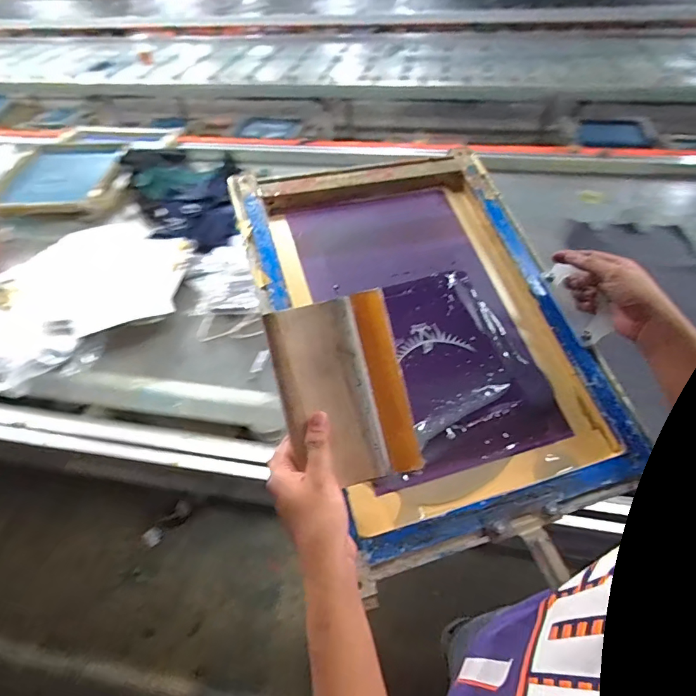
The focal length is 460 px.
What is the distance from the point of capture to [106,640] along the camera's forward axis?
1323mm

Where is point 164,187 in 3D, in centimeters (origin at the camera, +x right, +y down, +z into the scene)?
(-61.0, -53.4, 151.7)

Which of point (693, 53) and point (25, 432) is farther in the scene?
point (693, 53)

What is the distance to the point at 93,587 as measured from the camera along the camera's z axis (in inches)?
56.65

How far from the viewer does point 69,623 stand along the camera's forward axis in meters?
1.373

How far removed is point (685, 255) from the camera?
1167 mm

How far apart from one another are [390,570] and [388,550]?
18 mm

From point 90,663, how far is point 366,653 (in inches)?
52.88

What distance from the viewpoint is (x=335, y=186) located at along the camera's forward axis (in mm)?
665

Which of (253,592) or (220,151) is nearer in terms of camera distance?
(253,592)

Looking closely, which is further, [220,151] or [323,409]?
[220,151]

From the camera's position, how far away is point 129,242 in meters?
1.280

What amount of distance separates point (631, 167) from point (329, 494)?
160.9cm

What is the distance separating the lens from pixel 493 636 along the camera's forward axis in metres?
0.435

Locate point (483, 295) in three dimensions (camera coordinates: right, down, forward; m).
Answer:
(0.184, -0.071, 0.622)

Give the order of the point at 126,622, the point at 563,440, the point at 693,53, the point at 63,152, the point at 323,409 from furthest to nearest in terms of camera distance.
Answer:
the point at 693,53 > the point at 63,152 > the point at 126,622 > the point at 563,440 > the point at 323,409

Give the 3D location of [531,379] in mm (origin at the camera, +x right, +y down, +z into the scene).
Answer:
(226, 39, 561)

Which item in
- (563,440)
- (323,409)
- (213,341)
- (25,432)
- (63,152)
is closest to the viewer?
(323,409)

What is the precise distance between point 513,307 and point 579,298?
0.079 metres

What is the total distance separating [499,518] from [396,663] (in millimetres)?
957

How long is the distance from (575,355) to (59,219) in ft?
5.122

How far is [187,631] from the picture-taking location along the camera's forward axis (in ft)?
4.322

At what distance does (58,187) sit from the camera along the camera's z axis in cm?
173.1
